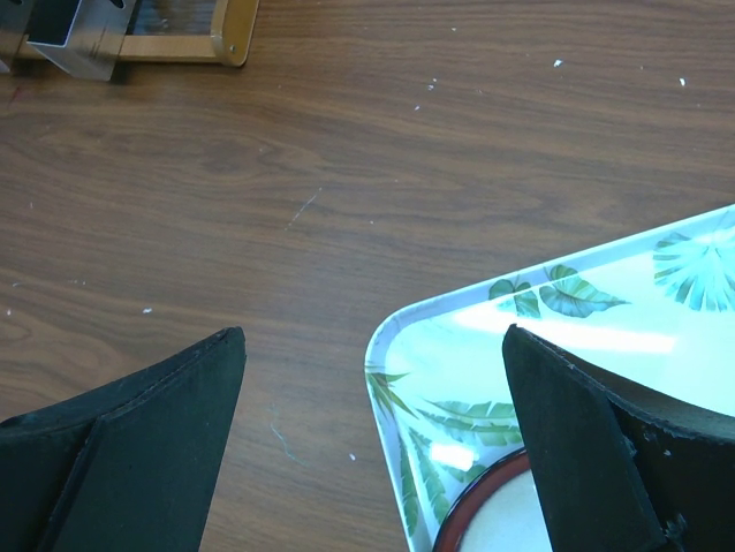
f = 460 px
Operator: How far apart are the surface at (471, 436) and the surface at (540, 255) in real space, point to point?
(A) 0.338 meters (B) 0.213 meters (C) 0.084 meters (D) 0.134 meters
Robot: D
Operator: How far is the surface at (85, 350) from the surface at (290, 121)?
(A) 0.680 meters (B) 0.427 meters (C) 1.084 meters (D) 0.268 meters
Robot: D
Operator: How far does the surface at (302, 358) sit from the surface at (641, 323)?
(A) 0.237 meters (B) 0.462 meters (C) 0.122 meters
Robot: A
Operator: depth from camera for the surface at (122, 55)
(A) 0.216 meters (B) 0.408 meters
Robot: B
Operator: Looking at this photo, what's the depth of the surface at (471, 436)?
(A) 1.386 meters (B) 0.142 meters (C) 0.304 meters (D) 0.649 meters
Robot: C
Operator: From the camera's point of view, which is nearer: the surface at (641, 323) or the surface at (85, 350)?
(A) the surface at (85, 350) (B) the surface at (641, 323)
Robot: B
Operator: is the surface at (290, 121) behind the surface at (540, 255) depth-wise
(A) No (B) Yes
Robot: B
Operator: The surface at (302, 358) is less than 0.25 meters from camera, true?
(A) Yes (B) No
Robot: B
